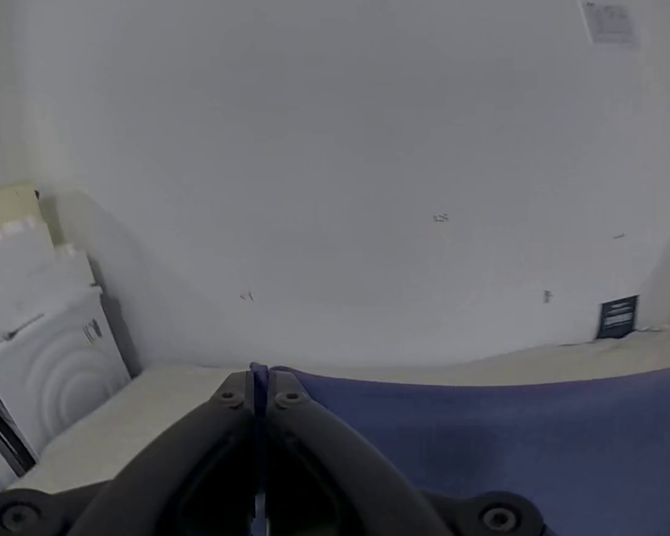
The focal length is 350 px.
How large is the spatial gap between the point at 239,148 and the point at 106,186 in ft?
1.982

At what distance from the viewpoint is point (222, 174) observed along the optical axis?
101.2 centimetres

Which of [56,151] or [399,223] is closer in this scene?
[399,223]

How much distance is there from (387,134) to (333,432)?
3.030 feet

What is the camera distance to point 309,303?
1125 mm

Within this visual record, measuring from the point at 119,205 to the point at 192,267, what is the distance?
385 millimetres

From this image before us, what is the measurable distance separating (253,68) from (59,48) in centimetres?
94.2

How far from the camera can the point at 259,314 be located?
1175 millimetres

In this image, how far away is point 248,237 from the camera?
1078 mm

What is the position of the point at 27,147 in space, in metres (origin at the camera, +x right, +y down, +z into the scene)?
(-1.419, -0.539, 1.099)

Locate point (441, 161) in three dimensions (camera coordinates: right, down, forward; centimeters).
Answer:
(30.1, -28.0, 90.6)

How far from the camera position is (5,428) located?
2.280ft

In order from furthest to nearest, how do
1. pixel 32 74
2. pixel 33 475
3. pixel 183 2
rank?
pixel 32 74 → pixel 183 2 → pixel 33 475

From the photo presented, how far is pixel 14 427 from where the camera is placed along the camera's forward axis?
2.307ft

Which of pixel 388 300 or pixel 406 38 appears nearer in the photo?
pixel 406 38

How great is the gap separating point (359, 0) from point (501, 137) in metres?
0.538

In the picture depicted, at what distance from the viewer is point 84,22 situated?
85.2cm

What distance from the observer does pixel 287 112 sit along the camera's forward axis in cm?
91.3

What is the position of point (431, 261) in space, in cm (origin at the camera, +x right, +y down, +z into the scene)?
(28.6, -1.4, 101.2)

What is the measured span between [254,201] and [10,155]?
140.1 centimetres

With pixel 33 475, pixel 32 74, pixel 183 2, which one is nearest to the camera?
pixel 33 475

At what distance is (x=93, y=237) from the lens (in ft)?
3.926

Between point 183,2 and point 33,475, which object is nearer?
point 33,475
